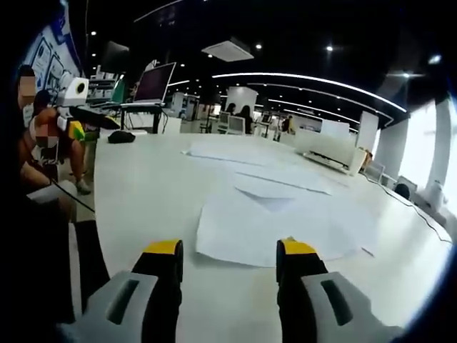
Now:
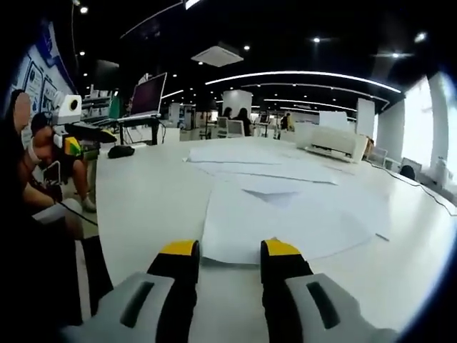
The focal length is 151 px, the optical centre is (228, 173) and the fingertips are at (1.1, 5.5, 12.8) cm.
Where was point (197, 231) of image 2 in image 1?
[192, 227]
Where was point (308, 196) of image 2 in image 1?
[302, 204]
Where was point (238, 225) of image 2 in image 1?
[233, 226]
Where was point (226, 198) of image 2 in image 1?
[223, 197]
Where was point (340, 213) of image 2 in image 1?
[331, 224]
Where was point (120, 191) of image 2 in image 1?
[118, 179]
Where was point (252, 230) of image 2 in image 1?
[246, 231]
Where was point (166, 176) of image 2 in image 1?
[165, 168]
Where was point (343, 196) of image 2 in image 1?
[335, 208]
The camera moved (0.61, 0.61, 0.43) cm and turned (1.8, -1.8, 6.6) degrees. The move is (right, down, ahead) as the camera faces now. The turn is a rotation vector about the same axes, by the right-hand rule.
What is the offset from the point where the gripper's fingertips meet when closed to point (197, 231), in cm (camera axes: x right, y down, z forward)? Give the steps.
In image 1: (192, 227)
Lens distortion: small
Without the rotation = (192, 227) rotated by (-1.8, 1.8, -6.6) degrees = (203, 236)
Shift in x = 203 − 197 = 6 px, too small to triangulate
Depth ≈ 14.0 cm
Right of the camera ≈ -3.1 cm
Down from the camera ≈ 5.7 cm
From the fingertips = (right, down, depth) − fingertips = (-3.1, 5.7, 14.0) − (1.1, 5.5, 12.8) = (-4.2, 0.2, 1.2) cm
Between the fingers? maybe
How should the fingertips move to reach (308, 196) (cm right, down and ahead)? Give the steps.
In image 1: (302, 204)
Lens distortion: too large to triangulate
Depth ≈ 22.1 cm
Right of the camera ≈ 13.1 cm
Down from the camera ≈ 3.8 cm
From the fingertips = (right, down, depth) − fingertips = (13.1, 3.8, 22.1) − (1.1, 5.5, 12.8) = (12.0, -1.7, 9.3) cm
Between the fingers? no
